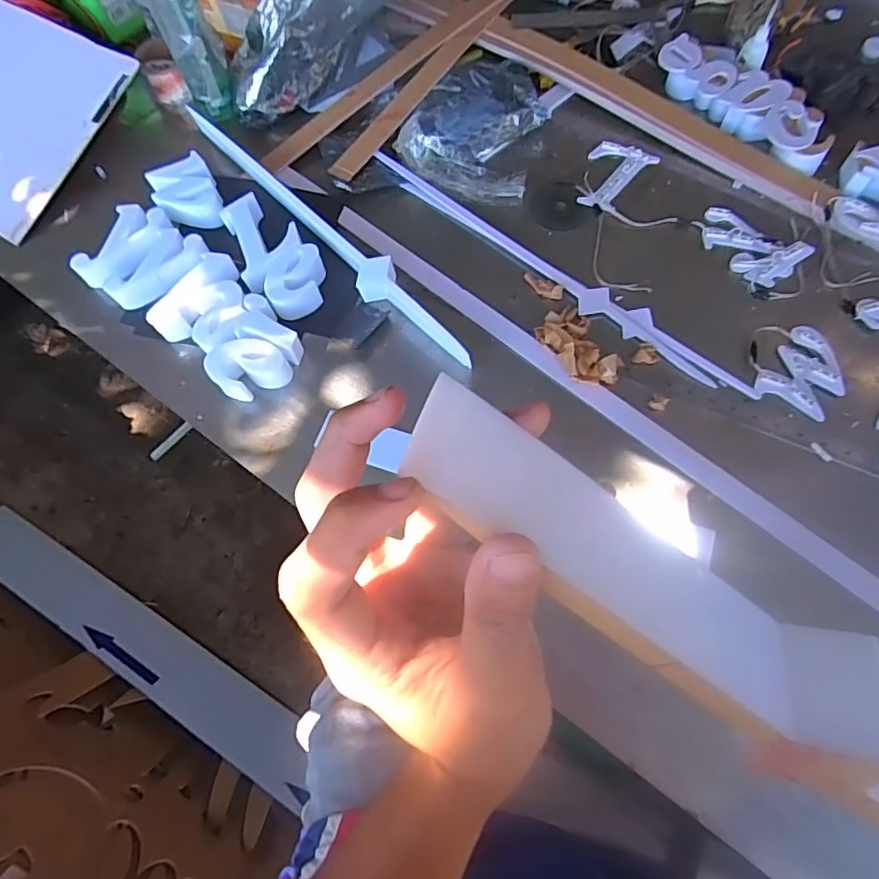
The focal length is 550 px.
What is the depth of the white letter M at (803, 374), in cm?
64.6
